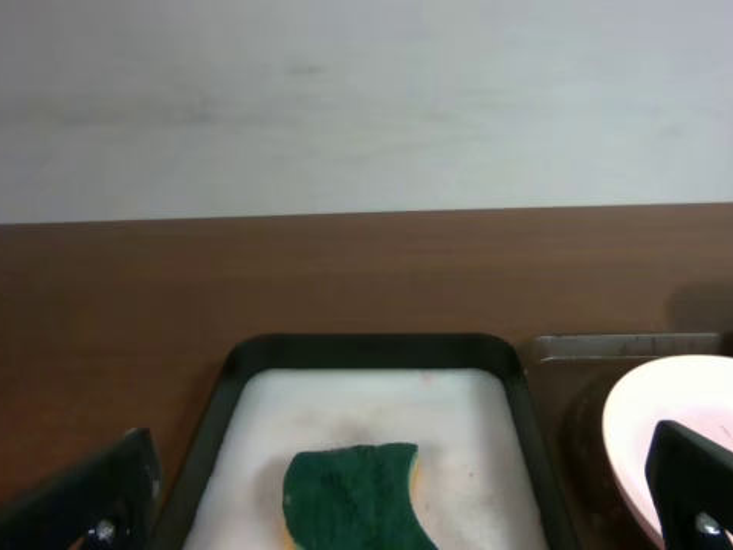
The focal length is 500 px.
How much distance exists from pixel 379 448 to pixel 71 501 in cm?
20.9

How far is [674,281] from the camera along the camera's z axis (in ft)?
1.522

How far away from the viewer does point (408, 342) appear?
1.136 feet

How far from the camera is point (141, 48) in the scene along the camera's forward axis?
555 mm

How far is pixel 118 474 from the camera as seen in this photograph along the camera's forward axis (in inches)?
3.39

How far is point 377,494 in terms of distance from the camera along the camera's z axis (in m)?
0.247

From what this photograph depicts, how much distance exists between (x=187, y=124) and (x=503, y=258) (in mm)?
395

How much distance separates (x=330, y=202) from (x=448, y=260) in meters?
0.196

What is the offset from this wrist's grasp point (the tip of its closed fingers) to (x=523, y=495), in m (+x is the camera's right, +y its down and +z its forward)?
(0.077, 0.085, 0.164)

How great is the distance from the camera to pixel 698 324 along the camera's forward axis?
403 millimetres

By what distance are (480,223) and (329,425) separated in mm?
366

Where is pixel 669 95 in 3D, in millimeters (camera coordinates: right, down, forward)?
(368, -218, 569)

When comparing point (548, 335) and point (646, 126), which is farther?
point (646, 126)

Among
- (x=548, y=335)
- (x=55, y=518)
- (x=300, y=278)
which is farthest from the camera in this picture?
(x=300, y=278)

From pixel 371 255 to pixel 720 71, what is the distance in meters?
0.471

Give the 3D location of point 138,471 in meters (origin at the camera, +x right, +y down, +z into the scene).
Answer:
(-0.041, 0.035, 0.092)

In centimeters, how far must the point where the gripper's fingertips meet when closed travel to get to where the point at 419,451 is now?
20.7

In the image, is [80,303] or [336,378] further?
[80,303]

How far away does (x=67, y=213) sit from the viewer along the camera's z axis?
653mm

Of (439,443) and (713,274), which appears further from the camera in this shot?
(713,274)

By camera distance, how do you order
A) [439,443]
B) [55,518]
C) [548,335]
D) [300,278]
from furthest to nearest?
[300,278] > [548,335] > [439,443] > [55,518]

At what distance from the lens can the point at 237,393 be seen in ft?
1.097

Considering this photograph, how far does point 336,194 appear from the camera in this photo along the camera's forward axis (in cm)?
63.8

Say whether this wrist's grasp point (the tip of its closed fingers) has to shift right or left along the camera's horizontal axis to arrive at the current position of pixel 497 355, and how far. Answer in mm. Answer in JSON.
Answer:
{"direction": "right", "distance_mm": 83}

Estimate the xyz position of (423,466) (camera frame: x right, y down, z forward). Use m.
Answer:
(0.033, 0.109, 0.279)

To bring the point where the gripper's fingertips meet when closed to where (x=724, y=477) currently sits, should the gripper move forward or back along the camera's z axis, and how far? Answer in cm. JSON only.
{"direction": "back", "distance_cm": 2.6}

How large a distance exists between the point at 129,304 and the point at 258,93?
274 millimetres
